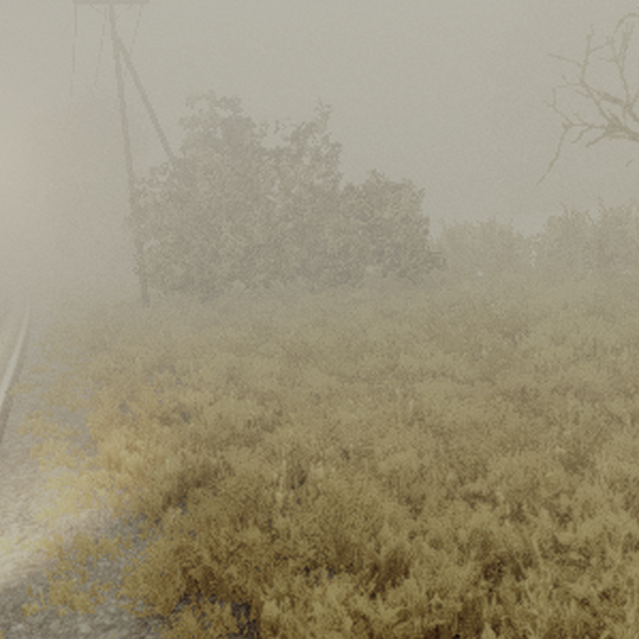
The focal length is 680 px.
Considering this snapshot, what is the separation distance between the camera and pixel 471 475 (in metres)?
6.92

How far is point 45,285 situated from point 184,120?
34.8 metres

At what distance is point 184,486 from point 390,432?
2193mm

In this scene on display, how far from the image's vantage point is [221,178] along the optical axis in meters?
21.9

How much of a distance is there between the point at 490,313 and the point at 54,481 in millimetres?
8599

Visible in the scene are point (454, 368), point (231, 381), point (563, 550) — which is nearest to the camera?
point (563, 550)

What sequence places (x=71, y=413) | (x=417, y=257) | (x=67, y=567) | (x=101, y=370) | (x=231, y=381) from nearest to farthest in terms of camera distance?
(x=67, y=567)
(x=71, y=413)
(x=231, y=381)
(x=101, y=370)
(x=417, y=257)

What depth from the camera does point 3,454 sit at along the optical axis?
942 centimetres

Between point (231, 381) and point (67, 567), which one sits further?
point (231, 381)

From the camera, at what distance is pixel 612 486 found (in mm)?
6223

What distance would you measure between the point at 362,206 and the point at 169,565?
16.9m

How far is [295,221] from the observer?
22.1m

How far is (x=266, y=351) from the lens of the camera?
14.0m

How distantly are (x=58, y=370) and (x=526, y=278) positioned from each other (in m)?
11.3

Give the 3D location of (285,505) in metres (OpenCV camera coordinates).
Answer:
(-0.38, 1.78, 6.69)

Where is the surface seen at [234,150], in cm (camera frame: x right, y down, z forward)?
(-290, -552, 2205)

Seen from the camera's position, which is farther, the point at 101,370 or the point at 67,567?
the point at 101,370

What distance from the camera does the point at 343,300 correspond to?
61.8 feet

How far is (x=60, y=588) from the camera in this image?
5307 mm

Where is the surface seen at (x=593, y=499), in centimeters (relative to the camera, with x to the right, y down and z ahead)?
(197, 134, 572)

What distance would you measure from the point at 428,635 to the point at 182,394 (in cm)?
587

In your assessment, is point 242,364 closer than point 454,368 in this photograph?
No
